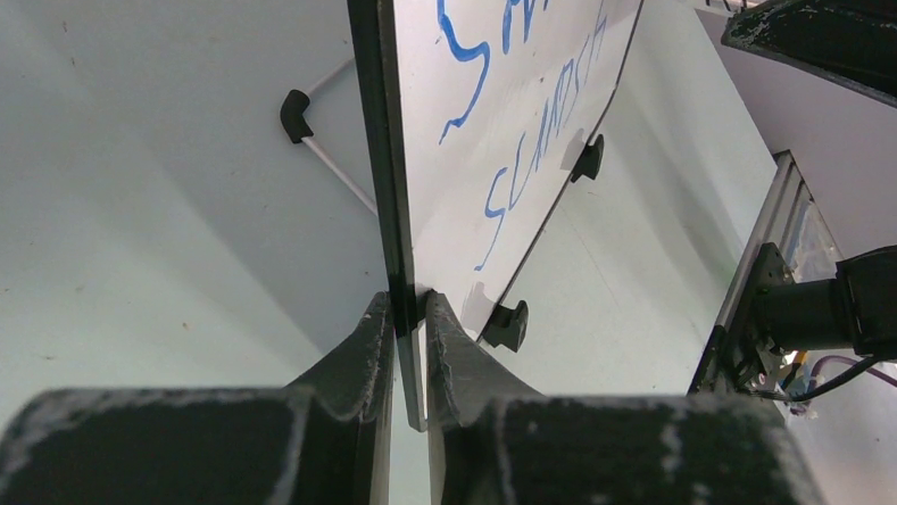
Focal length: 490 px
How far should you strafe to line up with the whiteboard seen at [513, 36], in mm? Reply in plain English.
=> Probably 27 mm right.
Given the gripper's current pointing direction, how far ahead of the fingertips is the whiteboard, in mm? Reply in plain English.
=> 46 mm or so.
